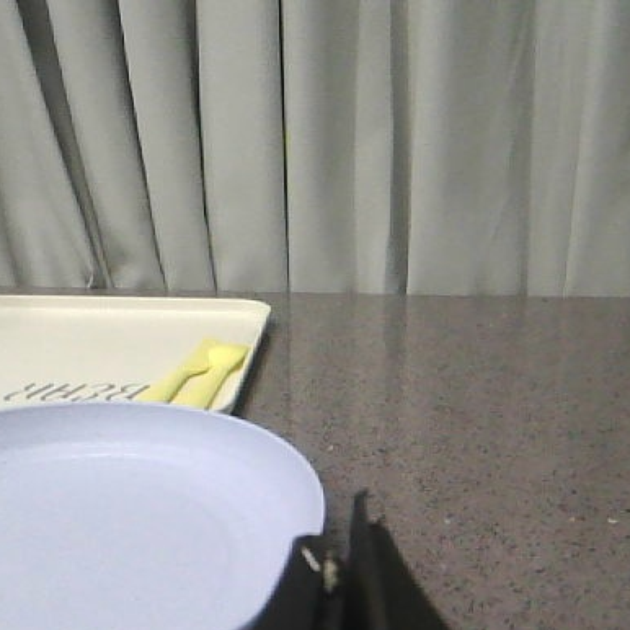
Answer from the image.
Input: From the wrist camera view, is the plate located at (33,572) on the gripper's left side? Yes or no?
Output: yes
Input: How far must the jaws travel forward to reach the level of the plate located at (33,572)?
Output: 6.6 inches along the approach axis.
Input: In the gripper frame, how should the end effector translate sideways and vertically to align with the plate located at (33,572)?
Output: You'd move 4.7 inches to the left and 4.4 inches down.
